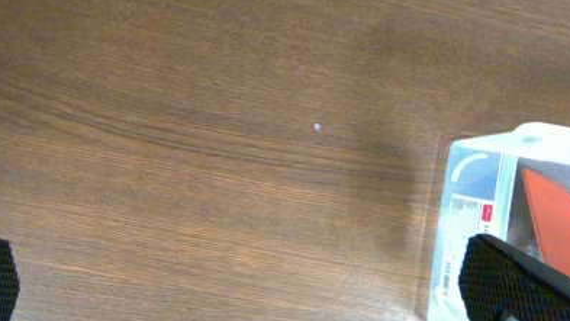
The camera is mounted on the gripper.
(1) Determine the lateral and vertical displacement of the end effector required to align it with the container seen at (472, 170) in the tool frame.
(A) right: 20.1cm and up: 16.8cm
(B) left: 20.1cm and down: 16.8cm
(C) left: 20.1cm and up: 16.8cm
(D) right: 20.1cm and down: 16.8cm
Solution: (D)
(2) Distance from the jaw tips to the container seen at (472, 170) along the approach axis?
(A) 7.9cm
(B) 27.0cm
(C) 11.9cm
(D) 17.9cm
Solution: (B)
